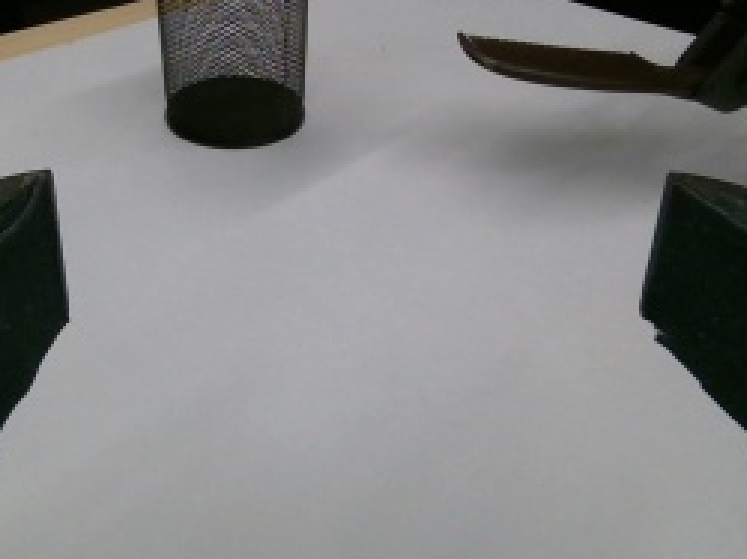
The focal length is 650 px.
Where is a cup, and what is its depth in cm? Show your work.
Position in the image: (231, 37)
Edge pixels: (159, 37), (306, 37)
Size in pixels = 306 − 159 = 147 px
True size ≈ 7.7 cm
Depth = focal length × true size / size in pixels = 650 × 7.7 / 147 = 34.0 cm
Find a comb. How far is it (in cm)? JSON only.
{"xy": [590, 70], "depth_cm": 32.2}
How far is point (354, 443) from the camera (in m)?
0.215
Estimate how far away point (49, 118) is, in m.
0.385
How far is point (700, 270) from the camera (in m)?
0.090
